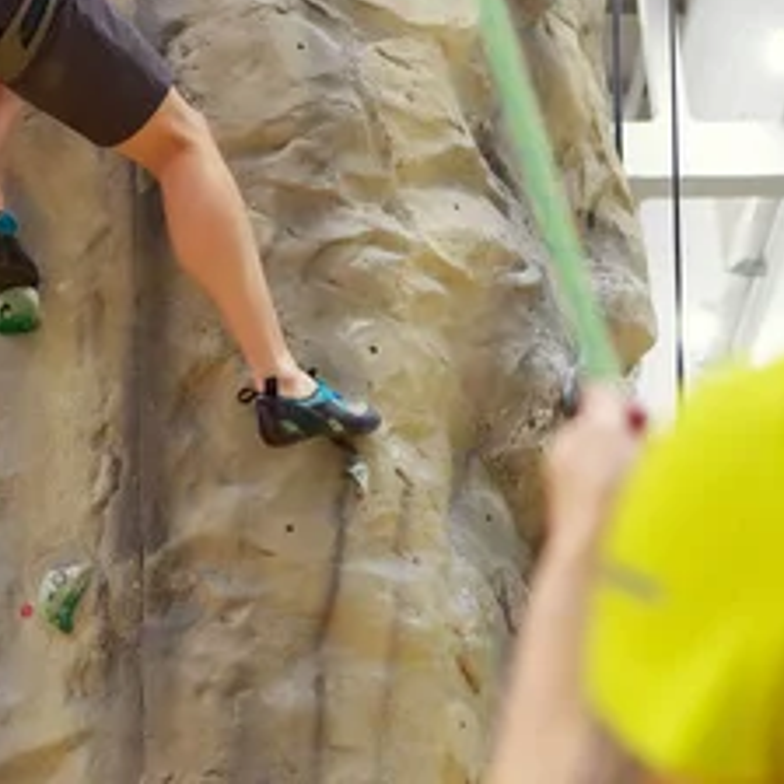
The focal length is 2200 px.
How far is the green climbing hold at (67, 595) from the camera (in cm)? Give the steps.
Edge pixels: (82, 565), (59, 633)
True span ≈ 8.6 cm
Span in pixels = √((82 − 59)² + (633 − 565)²) = 72 px
Depth = focal length × true span ÷ span in pixels = 2200 × 8.6 ÷ 72 = 262.8 cm
